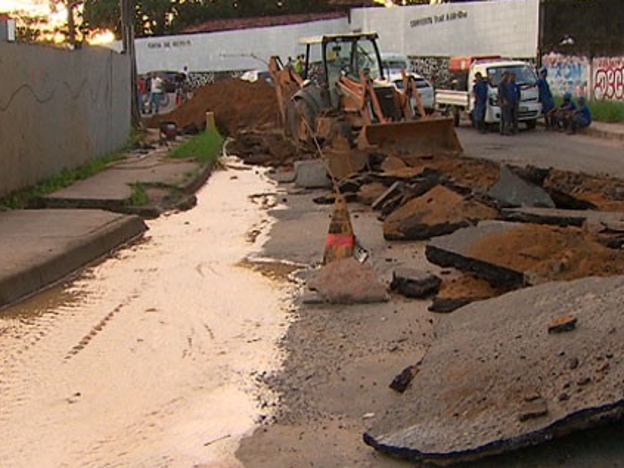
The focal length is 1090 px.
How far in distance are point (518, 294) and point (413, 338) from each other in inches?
36.7

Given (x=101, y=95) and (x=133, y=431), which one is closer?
(x=133, y=431)

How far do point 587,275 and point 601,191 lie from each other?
828 centimetres

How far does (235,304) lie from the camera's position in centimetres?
963

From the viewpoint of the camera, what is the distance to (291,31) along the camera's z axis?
5964 cm

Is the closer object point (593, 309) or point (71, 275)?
point (593, 309)

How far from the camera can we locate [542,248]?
355 inches

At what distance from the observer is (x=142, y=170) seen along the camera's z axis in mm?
22377

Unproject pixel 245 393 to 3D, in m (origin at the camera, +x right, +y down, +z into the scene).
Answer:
(-0.41, 0.99, 6.85)

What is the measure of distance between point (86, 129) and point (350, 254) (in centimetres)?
1364

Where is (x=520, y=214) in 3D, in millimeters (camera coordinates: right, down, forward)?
(2155, -198, 11248)

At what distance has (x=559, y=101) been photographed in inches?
1536

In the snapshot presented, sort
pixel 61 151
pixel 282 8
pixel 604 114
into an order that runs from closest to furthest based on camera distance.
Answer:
pixel 61 151
pixel 604 114
pixel 282 8

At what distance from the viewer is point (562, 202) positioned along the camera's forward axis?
12.5 m

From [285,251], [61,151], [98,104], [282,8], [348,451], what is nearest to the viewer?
[348,451]

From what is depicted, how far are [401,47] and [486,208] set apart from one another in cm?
4296

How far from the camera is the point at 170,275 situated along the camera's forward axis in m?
11.3

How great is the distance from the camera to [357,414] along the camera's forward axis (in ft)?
20.7

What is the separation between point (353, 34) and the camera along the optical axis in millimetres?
25950

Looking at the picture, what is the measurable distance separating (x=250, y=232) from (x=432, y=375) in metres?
8.43

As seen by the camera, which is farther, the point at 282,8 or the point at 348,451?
the point at 282,8

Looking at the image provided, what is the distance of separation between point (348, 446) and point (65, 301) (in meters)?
5.08

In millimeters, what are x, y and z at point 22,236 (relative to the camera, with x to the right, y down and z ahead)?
(-3342, 33, 12851)
